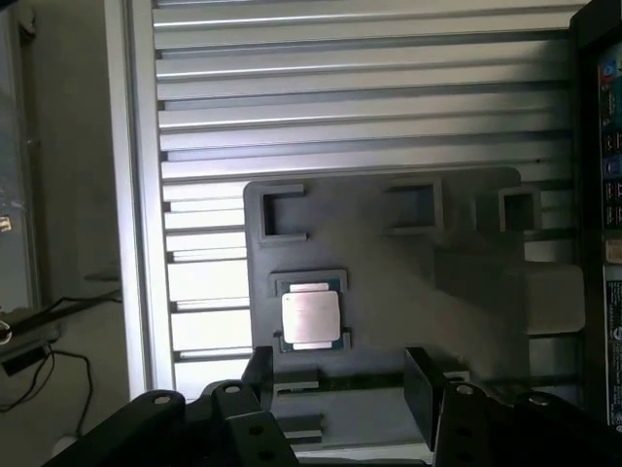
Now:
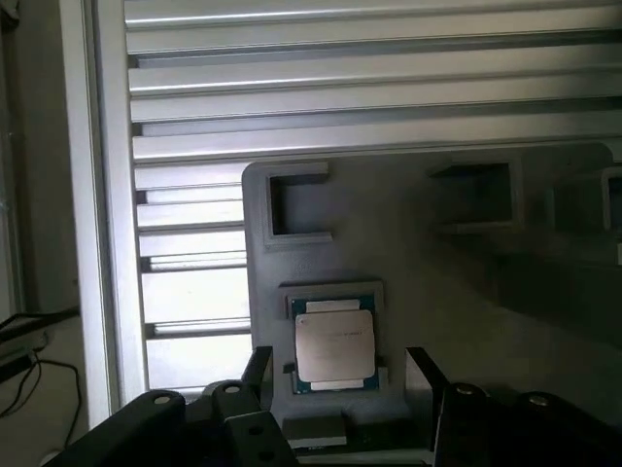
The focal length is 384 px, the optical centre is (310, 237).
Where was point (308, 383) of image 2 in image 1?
[291, 344]
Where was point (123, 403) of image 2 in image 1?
[153, 361]
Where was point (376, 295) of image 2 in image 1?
[341, 279]
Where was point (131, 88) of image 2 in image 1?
[160, 125]
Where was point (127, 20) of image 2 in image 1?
[158, 75]
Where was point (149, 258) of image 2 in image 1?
[173, 252]
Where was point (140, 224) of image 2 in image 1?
[167, 227]
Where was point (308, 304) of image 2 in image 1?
[291, 286]
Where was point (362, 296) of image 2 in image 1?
[331, 280]
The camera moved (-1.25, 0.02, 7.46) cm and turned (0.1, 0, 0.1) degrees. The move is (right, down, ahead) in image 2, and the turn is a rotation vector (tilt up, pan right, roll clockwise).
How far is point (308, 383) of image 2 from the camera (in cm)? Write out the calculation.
Match in image 1: (291, 344)
Lens distortion: small
Without the rotation = (291, 344) rotated by (-0.1, 0, -0.1) degrees = (291, 345)
Disparity in y = 345 - 383 = -38 px
Pixels from centre = 345 - 237 = 108 px
Depth = (focal length · move down - pixels from centre · move ahead) / disparity = (384 · 0.02 - 108 · 7.46) / (-38) = (7.68 - 805.68) / (-38) = -798 / (-38) = 21.0 cm
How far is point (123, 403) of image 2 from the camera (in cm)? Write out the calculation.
Match in image 1: (153, 361)
Lens distortion: small
Without the rotation = (153, 361) rotated by (-0.1, 0, -0.1) degrees = (153, 362)
Disparity in y = 362 - 403 = -41 px
Pixels from centre = 362 - 237 = 125 px
Depth = (focal length · move down - pixels from centre · move ahead) / disparity = (384 · 0.02 - 125 · 7.46) / (-41) = (7.68 - 932.5) / (-41) = -924.82 / (-41) = 22.6 cm
